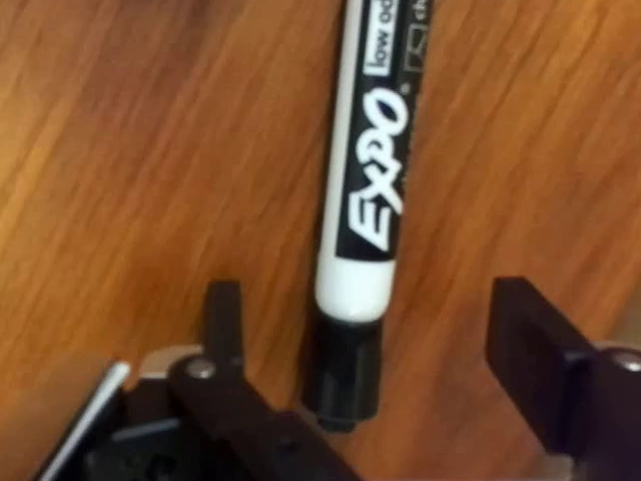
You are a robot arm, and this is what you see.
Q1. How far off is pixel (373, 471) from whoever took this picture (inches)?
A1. 7.4 inches.

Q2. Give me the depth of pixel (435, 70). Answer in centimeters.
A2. 16.6 centimeters.

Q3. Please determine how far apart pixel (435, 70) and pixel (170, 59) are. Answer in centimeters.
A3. 5.9 centimeters.

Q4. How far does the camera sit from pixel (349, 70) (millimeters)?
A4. 156 millimeters.

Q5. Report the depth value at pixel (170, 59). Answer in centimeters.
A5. 14.8 centimeters.

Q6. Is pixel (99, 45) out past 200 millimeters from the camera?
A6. No.

